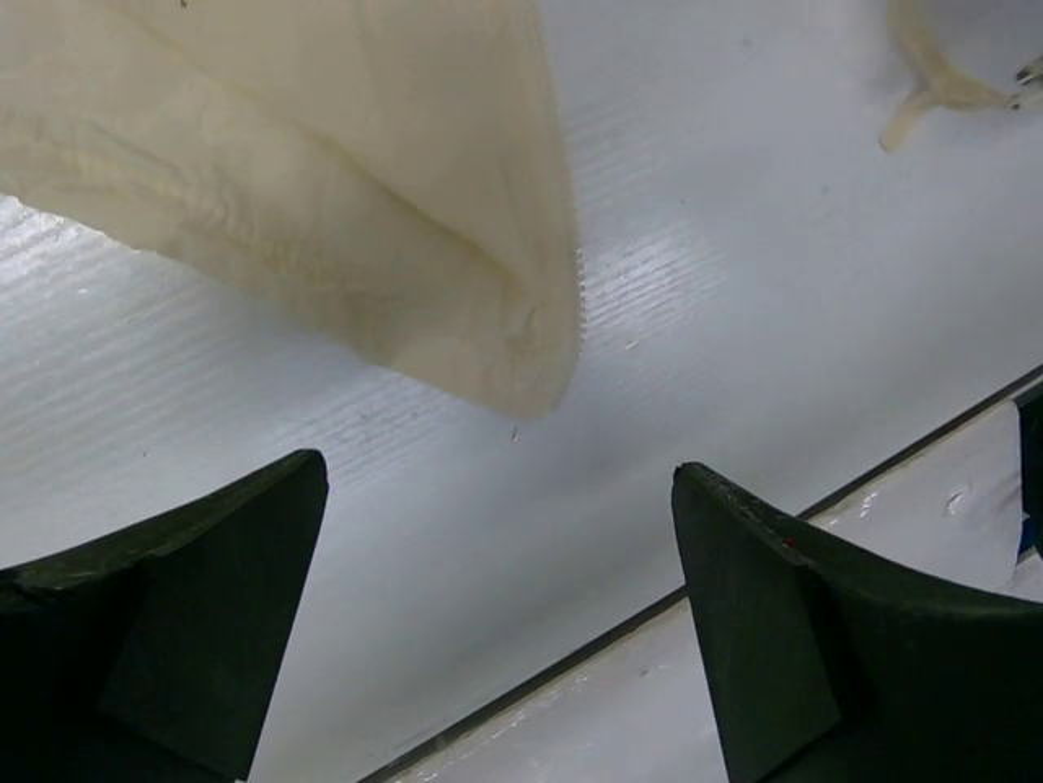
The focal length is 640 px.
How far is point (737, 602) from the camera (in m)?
0.104
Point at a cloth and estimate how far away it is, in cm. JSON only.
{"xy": [349, 159], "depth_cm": 17.9}
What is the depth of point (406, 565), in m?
0.233
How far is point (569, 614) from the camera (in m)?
0.266
